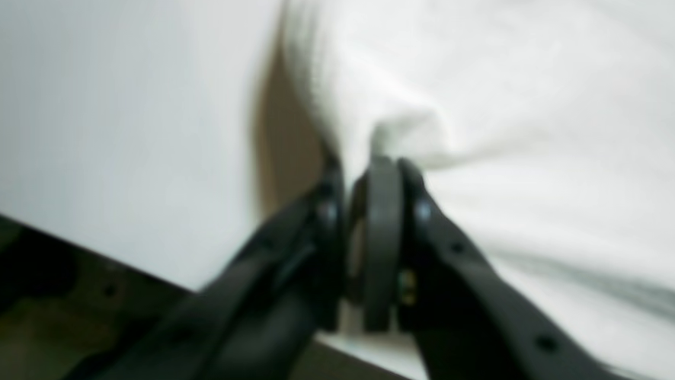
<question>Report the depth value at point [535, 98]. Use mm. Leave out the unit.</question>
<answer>138</answer>
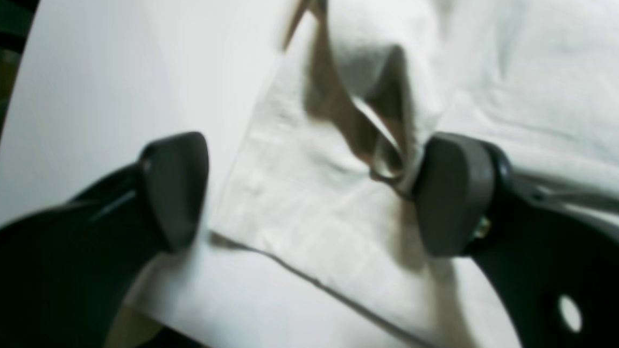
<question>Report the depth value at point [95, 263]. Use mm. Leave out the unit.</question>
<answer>63</answer>
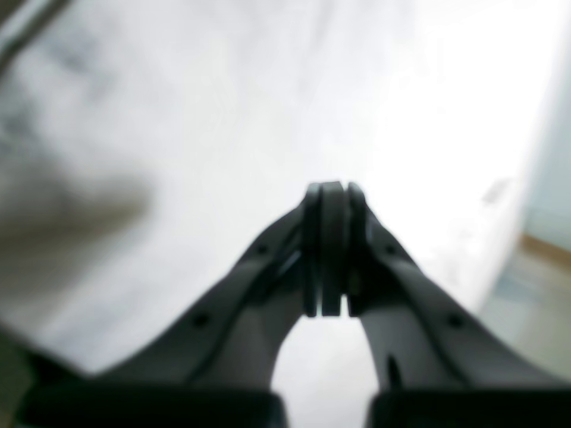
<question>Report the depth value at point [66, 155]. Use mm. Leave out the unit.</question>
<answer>117</answer>
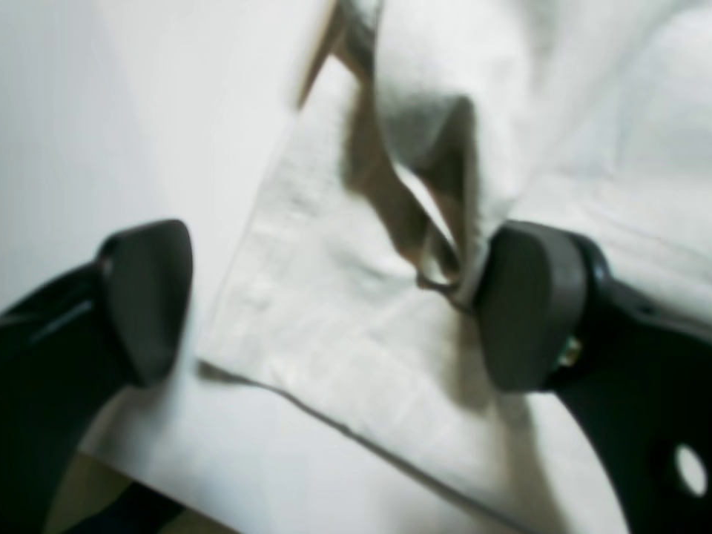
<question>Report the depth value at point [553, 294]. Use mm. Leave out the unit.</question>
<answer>68</answer>
